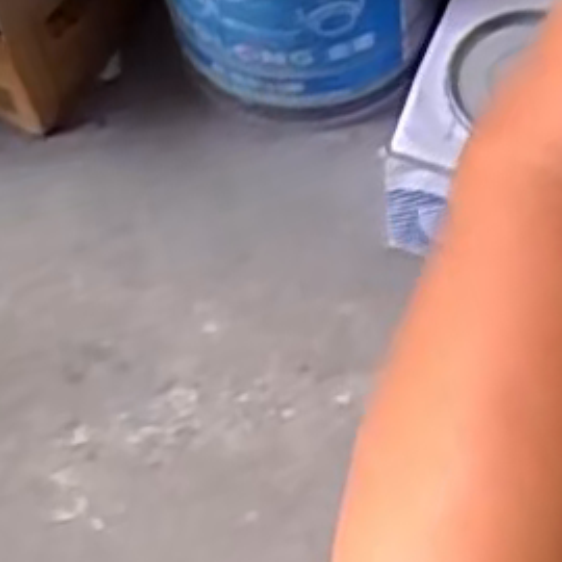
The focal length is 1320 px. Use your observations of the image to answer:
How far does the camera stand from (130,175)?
48.95 inches

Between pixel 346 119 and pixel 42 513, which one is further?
pixel 346 119

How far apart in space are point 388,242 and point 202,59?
24.4 cm

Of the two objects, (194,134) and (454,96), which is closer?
(454,96)

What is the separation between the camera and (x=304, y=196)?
1.237 meters

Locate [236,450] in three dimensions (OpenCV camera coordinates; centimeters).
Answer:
(-3.8, 14.6, 115.5)

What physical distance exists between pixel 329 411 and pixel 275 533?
0.385 feet

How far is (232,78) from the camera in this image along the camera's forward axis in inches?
48.00

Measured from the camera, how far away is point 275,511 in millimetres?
1128

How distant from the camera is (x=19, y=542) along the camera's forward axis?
1.128m

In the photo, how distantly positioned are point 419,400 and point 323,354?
0.912 meters

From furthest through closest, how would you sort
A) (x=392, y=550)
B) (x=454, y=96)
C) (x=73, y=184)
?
(x=73, y=184)
(x=454, y=96)
(x=392, y=550)

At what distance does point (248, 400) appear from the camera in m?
1.167

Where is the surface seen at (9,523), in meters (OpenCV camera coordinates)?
(-0.225, 0.201, 1.135)

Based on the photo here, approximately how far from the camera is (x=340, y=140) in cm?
127.1

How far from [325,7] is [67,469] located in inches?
17.76

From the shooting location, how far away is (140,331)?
1197 millimetres

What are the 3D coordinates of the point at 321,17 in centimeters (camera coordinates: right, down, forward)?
(3.5, -22.8, 113.1)

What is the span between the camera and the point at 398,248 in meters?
1.195

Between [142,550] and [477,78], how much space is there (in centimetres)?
48.5

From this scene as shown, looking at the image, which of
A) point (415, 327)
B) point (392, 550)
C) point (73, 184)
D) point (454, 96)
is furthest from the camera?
point (73, 184)

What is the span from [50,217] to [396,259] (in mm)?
320
